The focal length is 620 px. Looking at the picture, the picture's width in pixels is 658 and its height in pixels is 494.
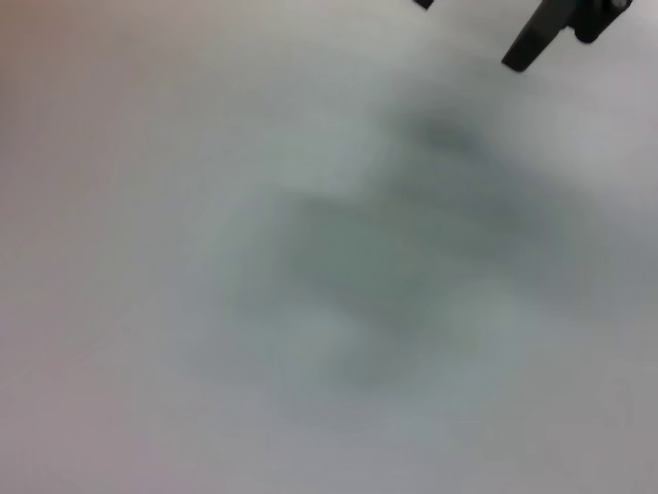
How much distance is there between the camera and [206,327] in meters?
0.26

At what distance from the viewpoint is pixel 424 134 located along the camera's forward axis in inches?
13.03

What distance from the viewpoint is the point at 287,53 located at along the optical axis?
0.34m

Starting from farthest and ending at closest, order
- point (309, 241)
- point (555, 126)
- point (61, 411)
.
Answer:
point (555, 126), point (309, 241), point (61, 411)

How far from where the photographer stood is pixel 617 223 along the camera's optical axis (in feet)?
1.08

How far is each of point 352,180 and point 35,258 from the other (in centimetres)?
14.7

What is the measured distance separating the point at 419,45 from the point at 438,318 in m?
0.17

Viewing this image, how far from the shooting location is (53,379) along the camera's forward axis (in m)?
0.24

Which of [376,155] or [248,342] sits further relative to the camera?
[376,155]

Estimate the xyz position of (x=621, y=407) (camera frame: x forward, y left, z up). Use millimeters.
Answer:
(284, -134, -70)

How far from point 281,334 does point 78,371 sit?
0.264 feet

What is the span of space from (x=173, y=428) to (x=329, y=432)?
61 millimetres

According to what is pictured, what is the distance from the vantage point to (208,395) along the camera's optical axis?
0.820ft

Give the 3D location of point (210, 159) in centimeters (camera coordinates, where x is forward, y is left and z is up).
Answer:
(29.9, 5.3, 4.3)

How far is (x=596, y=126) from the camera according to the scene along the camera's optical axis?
14.09 inches

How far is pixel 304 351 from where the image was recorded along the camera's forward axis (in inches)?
10.45

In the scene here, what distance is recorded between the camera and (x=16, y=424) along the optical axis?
233 mm

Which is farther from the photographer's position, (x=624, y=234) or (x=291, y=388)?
(x=624, y=234)

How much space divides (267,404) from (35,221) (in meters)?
0.13

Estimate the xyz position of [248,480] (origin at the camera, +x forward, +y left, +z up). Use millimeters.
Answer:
(240, 28, -87)

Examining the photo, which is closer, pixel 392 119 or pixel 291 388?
pixel 291 388

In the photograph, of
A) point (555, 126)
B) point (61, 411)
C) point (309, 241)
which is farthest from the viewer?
point (555, 126)

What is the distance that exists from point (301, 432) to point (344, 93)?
17.8 centimetres
